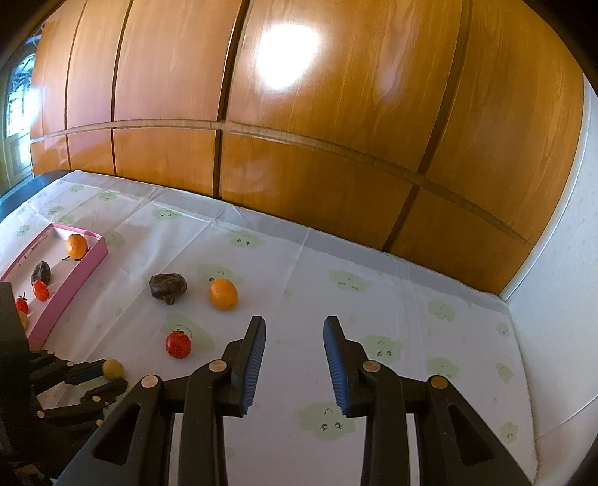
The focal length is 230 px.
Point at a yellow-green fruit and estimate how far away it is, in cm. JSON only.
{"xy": [113, 370], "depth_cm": 14.7}
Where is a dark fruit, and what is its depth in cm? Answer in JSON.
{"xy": [167, 287], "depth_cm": 23.2}
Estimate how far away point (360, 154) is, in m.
0.357
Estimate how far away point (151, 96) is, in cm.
34.4
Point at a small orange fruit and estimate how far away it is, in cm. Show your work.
Location: (223, 291)
Endpoints: (223, 278), (223, 310)
Size in the image = 310 - 278 = 32 px
Real size ≈ 3.7 cm
Depth = focal length · real size / size in the image = 230 · 3.7 / 32 = 26.6 cm
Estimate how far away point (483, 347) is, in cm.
28.8
